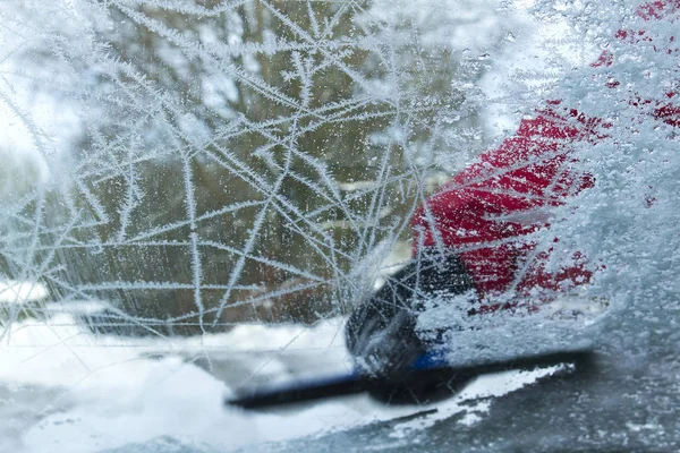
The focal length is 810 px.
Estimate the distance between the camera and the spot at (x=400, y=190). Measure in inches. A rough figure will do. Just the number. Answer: 32
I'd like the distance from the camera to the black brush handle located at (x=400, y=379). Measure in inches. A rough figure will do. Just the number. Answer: 35
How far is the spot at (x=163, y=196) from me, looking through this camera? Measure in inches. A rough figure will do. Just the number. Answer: 32
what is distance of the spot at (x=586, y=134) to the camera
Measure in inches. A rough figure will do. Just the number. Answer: 31
